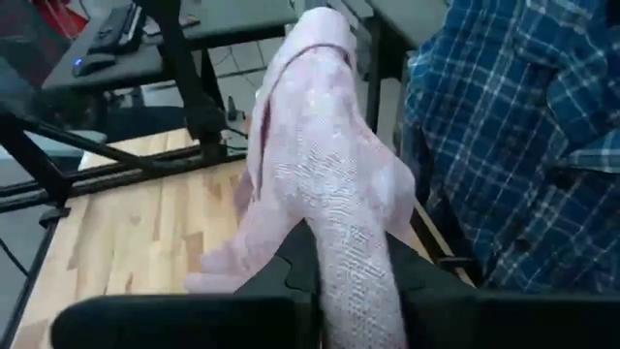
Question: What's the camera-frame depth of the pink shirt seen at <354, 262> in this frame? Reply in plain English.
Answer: The camera is separated from the pink shirt seen at <354, 262> by 3.0 inches.

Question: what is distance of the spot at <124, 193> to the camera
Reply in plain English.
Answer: The spot at <124, 193> has a depth from the camera of 29.7 inches.

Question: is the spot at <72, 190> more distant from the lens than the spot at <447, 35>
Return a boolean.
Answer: true

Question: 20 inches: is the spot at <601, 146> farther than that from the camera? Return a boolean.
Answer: false

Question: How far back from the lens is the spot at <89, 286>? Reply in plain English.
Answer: From the lens, the spot at <89, 286> is about 23.0 inches away.

